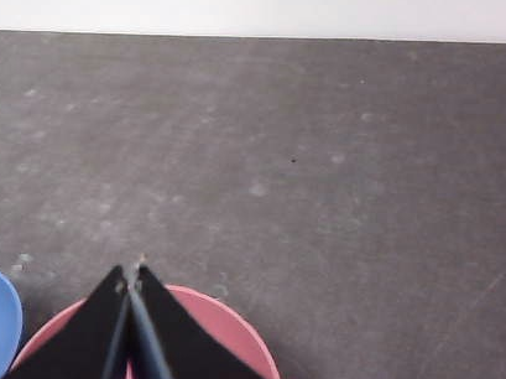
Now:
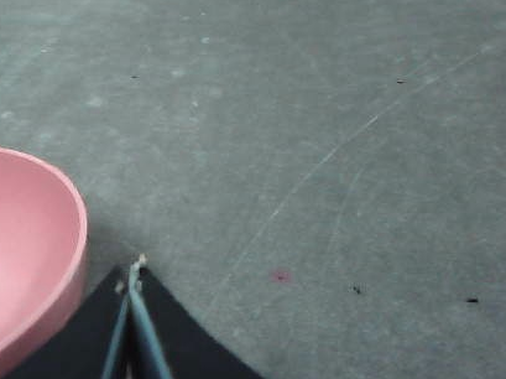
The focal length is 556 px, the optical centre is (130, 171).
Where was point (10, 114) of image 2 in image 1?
[180, 199]
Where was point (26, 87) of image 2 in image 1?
[192, 166]
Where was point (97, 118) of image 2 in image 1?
[260, 210]
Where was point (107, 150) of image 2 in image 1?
[272, 251]
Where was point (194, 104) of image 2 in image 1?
[356, 202]
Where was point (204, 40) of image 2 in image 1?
[364, 117]
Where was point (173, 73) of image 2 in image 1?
[333, 159]
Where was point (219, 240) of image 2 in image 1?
[384, 372]
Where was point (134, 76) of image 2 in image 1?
[293, 160]
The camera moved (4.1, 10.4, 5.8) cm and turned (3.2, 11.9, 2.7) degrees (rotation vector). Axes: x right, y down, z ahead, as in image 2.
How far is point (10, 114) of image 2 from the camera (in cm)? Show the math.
Match in image 1: (180, 199)
Lens distortion: small
With the camera's turn undone = (180, 199) rotated by (-3.2, -11.9, -2.7) degrees = (66, 231)
Parallax in y = 231 - 114 = 117 px
Pixels from centre = 231 - 171 = 60 px
Depth = (focal length · move down - pixels from centre · move ahead) / parallax = (556 · 10.4 - 60 · 5.8) / 117 = (5782.4 - 348) / 117 = 5434.4 / 117 = 46.4 cm
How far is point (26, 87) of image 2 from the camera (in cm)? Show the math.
Match in image 1: (192, 166)
Lens distortion: small
With the camera's turn undone = (192, 166) rotated by (-3.2, -11.9, -2.7) degrees = (77, 197)
Parallax in y = 197 - 87 = 110 px
Pixels from centre = 197 - 171 = 26 px
Depth = (focal length · move down - pixels from centre · move ahead) / parallax = (556 · 10.4 - 26 · 5.8) / 110 = (5782.4 - 150.8) / 110 = 5631.6 / 110 = 51.2 cm
